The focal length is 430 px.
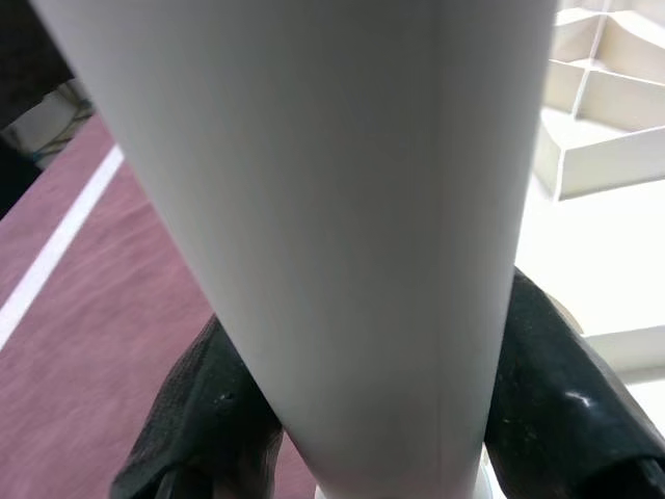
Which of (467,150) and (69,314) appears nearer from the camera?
(467,150)

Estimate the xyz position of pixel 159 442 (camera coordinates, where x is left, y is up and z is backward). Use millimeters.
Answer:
(23, -26, -56)

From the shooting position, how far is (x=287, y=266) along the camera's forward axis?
0.178 ft

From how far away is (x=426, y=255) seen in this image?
53mm

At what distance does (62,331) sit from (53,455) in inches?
3.96

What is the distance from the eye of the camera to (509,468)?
60 mm

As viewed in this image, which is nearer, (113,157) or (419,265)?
(419,265)

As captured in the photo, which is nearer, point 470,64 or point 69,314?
point 470,64

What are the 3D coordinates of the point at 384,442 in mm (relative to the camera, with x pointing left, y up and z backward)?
(-7, -27, -60)

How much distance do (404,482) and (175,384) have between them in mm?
39

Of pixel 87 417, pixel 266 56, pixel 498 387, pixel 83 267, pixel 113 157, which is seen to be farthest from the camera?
pixel 113 157

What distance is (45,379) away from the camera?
28.6 cm

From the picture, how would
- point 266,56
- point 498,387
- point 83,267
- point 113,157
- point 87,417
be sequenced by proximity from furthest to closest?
point 113,157 → point 83,267 → point 87,417 → point 498,387 → point 266,56

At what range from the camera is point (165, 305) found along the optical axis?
307 millimetres

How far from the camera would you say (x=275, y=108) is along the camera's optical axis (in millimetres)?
43

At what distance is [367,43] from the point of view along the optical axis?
0.130 feet

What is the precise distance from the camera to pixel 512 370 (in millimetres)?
60

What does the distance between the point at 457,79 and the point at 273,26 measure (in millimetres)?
18

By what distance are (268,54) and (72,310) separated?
1.173 feet

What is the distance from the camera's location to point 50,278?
36.7 cm

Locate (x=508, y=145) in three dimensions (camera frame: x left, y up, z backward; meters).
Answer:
(-0.020, 0.012, -0.048)

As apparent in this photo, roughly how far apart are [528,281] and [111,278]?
34.9 centimetres

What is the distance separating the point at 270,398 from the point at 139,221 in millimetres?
378
